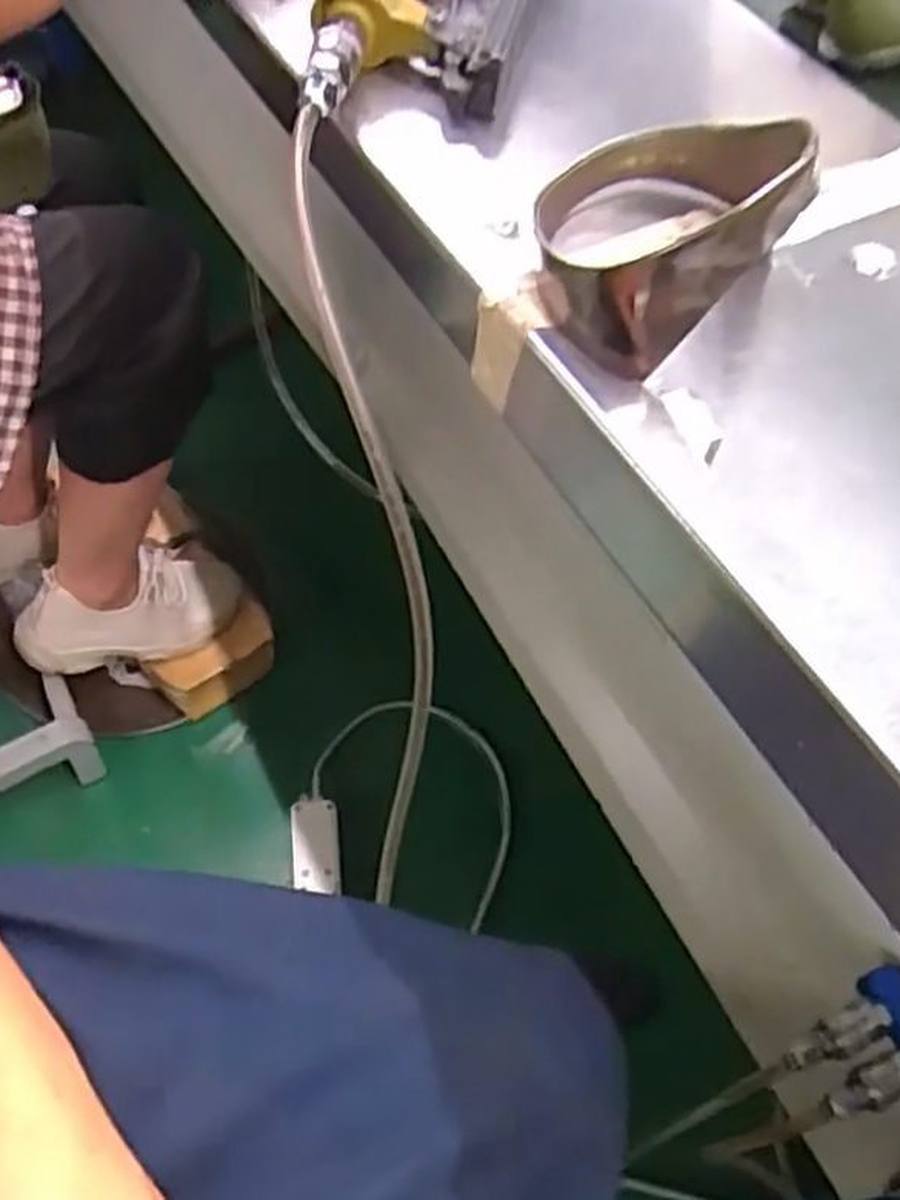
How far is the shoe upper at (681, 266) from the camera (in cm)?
38.0
